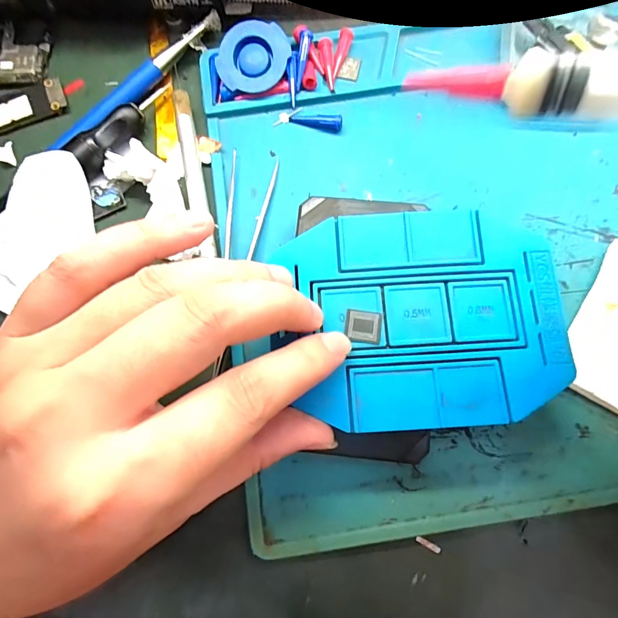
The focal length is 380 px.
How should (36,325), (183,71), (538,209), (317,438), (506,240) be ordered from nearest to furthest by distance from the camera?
(36,325), (317,438), (506,240), (538,209), (183,71)

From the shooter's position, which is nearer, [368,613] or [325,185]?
[368,613]

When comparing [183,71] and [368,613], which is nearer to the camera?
[368,613]

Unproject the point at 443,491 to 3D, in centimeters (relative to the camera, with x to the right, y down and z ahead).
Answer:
(5.5, 7.5, 15.5)

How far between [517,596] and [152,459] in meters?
0.15

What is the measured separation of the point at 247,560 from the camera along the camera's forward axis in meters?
0.15

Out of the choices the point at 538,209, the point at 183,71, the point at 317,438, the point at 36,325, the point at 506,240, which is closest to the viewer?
the point at 36,325

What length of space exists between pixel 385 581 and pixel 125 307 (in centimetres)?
14.5

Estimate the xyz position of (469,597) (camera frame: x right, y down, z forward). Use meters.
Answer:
(0.063, 0.114, 0.149)

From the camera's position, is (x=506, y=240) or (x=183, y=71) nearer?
(x=506, y=240)

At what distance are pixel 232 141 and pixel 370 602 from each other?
217 millimetres

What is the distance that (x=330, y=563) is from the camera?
15.1 centimetres

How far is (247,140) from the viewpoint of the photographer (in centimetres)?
19.5

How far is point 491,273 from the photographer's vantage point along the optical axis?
0.15m

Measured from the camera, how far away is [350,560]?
151 millimetres

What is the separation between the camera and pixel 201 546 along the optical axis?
15.8 cm

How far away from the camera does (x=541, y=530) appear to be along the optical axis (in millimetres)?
153

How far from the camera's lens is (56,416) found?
0.09m

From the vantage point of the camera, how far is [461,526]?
0.15m

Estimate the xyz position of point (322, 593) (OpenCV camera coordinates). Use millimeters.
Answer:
(5, 113, 150)

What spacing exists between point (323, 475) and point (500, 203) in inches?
5.96

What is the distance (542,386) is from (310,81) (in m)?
0.18
